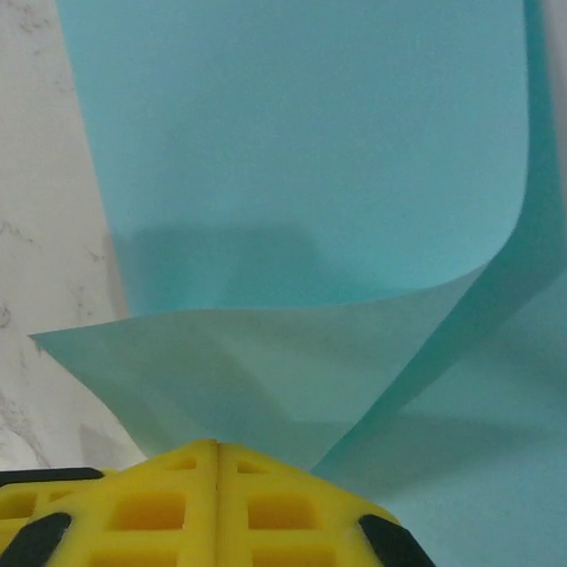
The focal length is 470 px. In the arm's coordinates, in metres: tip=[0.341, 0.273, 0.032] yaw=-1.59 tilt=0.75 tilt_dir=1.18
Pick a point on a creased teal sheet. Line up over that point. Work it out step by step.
Creased teal sheet: pixel (328, 176)
Spot straight below the gripper: (268, 434)
Gap right in the picture ≈ 0.013 m
Gap up in the picture ≈ 0.057 m
Picture right, in the arm's axes = (cos(yaw), sin(yaw)) = (cos(-1.59), sin(-1.59)) = (-0.019, -1.000)
Picture up, in the arm's axes = (-sin(yaw), cos(yaw)) = (1.000, -0.019)
Move = gap right * picture right + gap up * picture up = 0.013 * (-0.019, -1.000) + 0.057 * (1.000, -0.019) = (0.057, -0.014) m
New position = tip + move = (0.341, 0.273) + (0.057, -0.014) = (0.398, 0.259) m
Distance to move = sqrt(0.057^2 + (-0.014)^2) = 0.059 m
Lined up already (within 0.02 m)? 0.059 >= 0.02, so no
